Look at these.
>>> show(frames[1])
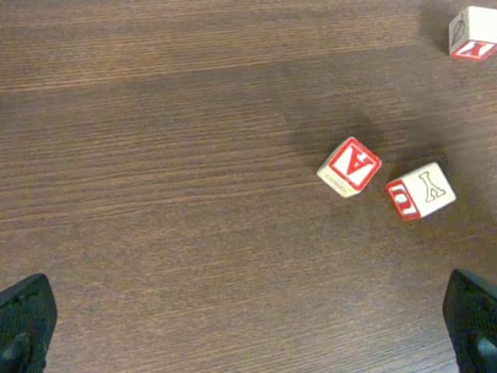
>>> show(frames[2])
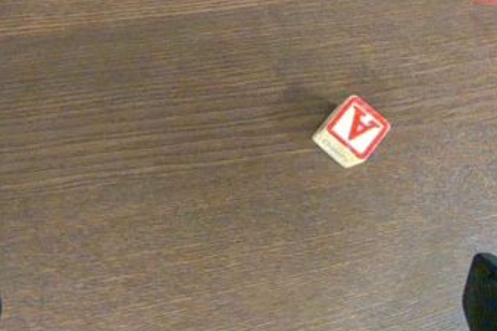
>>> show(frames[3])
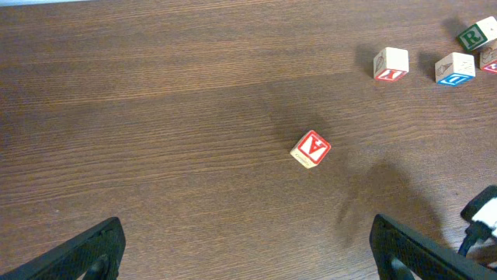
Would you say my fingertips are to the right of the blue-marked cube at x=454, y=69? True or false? False.
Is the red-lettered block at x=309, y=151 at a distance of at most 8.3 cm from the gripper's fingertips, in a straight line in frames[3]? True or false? False.
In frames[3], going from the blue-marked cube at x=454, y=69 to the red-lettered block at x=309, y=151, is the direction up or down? Down.
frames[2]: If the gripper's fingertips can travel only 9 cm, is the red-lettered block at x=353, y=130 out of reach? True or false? True.
